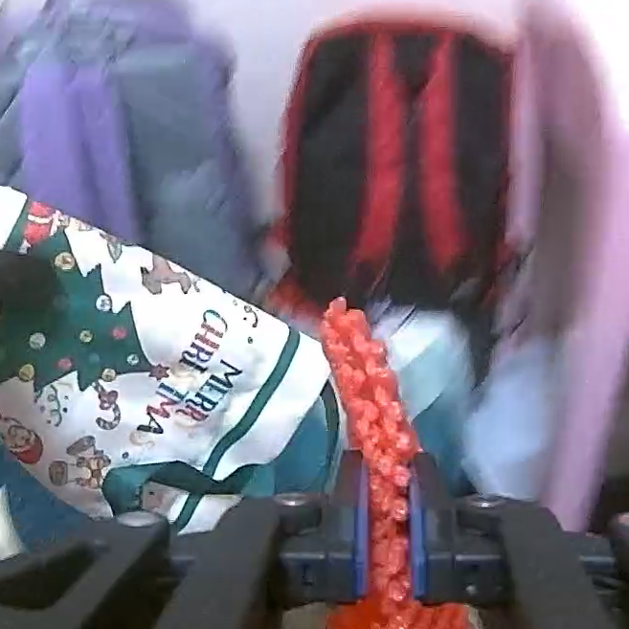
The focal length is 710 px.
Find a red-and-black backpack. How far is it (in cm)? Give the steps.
Location: (399, 118)
Opposite edges: (397, 303), (404, 16)
Span in the image = sqrt((404 - 397)^2 + (303 - 16)^2) = 287 px
Real span ≈ 33.5 cm
Distance from the camera = focal length * real span / span in the image = 710 * 33.5 / 287 = 82.9 cm
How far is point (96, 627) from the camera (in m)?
0.064
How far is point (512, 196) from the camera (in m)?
0.828
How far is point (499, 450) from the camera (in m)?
0.827
